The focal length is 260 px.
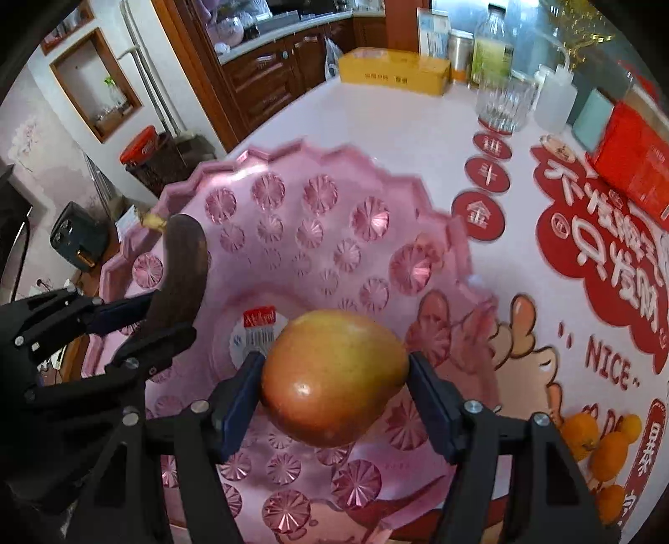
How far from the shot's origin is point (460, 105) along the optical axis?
11.25 inches

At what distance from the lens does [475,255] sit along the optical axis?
0.616 ft

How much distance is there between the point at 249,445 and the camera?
0.138 m

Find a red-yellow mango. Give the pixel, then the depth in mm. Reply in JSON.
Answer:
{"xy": [334, 376], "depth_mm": 86}

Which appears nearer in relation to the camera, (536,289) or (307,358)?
(307,358)

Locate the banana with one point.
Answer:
[184, 276]

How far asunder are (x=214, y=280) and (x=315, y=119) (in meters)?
0.259

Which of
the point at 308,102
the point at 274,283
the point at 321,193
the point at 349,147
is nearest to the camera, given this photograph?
the point at 349,147

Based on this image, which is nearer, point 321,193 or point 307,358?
point 307,358

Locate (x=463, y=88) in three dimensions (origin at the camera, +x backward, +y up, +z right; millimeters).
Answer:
(-314, 361, 232)

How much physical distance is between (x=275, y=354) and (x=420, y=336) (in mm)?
76

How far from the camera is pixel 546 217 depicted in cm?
19.3

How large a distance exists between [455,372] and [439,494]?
0.056 m

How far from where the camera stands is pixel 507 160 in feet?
0.752

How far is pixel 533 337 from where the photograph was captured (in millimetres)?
154

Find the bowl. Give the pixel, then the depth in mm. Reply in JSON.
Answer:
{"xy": [317, 209], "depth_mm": 179}

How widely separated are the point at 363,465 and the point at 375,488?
16 mm

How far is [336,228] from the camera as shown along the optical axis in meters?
0.175

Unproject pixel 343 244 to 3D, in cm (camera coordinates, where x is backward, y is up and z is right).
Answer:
(-17.5, 3.0, 0.5)

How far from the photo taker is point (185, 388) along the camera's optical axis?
161 millimetres
